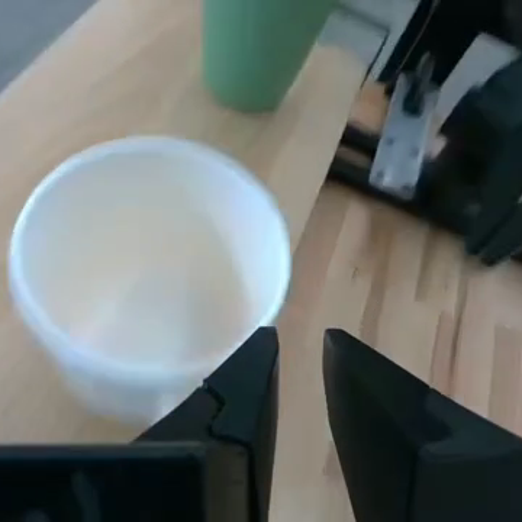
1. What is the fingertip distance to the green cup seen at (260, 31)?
Roughly 20.9 cm.
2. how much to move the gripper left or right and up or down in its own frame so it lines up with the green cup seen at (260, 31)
1.0 cm to the left / 8.9 cm up.
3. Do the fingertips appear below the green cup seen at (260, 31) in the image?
Yes.
